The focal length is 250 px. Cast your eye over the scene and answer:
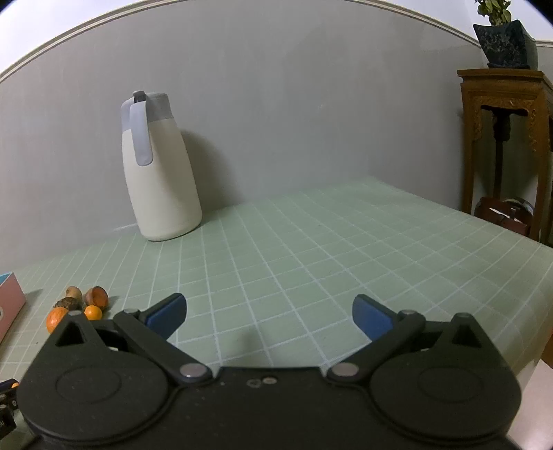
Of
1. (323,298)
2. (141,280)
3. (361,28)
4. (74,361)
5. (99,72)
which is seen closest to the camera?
(74,361)

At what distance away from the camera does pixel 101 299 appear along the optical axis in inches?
10.05

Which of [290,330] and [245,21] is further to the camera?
[245,21]

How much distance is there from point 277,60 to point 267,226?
0.393 meters

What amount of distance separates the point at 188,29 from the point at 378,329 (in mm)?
636

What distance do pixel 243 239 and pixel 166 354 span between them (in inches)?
13.25

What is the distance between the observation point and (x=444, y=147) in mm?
690

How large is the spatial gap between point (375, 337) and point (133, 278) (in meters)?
0.331

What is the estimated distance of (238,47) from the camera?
46.3 cm

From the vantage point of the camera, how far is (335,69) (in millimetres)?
530

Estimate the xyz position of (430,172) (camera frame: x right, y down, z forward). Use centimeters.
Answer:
(52.0, -20.2, 70.2)

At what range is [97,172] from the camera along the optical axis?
47.8 centimetres

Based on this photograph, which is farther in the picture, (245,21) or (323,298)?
(245,21)

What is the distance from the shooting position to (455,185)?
75.5 centimetres

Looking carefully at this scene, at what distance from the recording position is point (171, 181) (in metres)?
0.411

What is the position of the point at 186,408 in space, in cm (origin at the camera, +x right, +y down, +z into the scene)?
(-1.7, 3.6, 4.3)

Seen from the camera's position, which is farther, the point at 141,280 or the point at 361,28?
the point at 361,28

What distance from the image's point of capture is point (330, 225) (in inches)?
15.52

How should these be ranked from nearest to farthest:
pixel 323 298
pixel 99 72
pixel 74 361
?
pixel 74 361, pixel 323 298, pixel 99 72

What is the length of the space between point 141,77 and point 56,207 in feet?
1.220

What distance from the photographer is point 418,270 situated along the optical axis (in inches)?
9.50

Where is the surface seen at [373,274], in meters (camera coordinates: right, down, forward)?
(0.109, 0.041, 0.254)

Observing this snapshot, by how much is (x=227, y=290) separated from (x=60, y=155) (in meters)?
0.536
